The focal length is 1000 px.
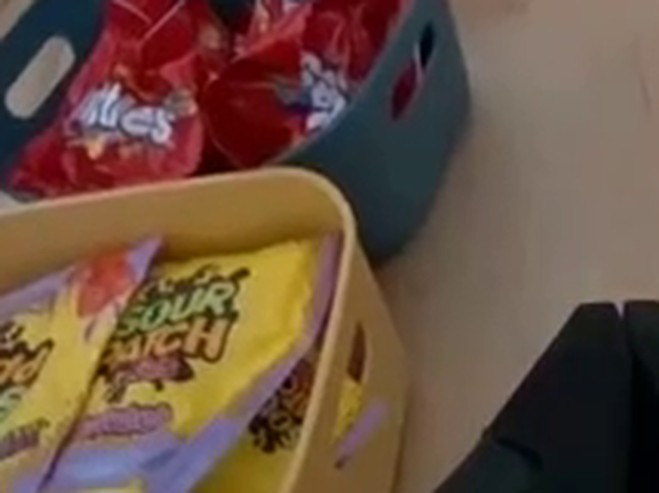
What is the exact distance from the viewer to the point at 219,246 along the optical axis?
0.26m

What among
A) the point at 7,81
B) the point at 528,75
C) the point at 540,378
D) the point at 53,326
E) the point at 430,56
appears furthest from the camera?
the point at 7,81

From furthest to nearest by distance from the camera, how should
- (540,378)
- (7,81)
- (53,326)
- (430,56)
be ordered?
(7,81), (430,56), (53,326), (540,378)

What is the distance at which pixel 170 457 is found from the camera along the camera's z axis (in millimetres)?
203

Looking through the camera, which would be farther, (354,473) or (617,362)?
(354,473)

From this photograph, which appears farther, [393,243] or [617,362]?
[393,243]

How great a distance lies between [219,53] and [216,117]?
4.6 cm

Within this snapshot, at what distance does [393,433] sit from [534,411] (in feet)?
0.53

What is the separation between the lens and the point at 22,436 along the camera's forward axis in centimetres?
22.5

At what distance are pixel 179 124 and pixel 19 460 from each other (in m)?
0.11

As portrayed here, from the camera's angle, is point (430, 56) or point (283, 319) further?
point (430, 56)

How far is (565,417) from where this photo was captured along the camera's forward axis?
0.08 metres

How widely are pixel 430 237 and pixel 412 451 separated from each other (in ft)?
0.22

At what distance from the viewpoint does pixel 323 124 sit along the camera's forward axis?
25.5 cm

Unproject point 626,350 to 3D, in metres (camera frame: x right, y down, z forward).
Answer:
(0.027, 0.010, 0.088)

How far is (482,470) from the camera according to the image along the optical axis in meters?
0.07

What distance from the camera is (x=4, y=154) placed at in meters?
0.34

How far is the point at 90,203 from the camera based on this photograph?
10.51 inches

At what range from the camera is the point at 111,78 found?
0.31 meters

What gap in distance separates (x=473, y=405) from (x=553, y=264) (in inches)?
1.77

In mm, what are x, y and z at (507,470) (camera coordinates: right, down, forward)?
(12, 15, 68)

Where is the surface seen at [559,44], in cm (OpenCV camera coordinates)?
(7.6, -6.7, 31.8)

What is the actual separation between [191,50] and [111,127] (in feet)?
0.10
